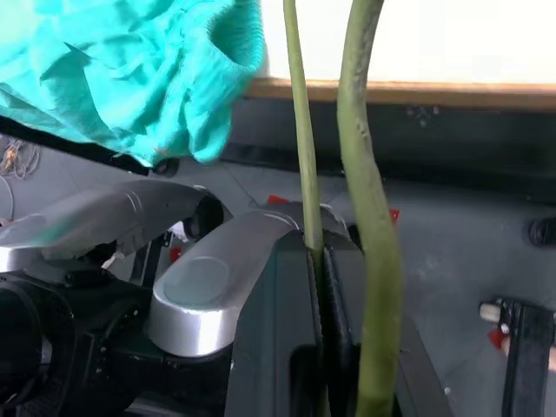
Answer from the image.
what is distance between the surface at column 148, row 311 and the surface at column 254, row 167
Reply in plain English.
Close to 73.6 cm.
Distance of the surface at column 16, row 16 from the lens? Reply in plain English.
Roughly 19.2 cm from the viewpoint.
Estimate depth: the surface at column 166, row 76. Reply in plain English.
It's about 17.3 cm away.
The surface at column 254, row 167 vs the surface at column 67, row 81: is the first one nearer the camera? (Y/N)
N
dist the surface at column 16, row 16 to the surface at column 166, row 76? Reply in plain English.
10.2 cm
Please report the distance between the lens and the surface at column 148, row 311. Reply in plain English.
It's 25.8 cm away.
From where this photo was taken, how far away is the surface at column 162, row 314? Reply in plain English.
Looks like 24.1 cm.
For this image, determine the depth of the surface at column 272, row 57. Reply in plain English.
It's 17.8 cm away.
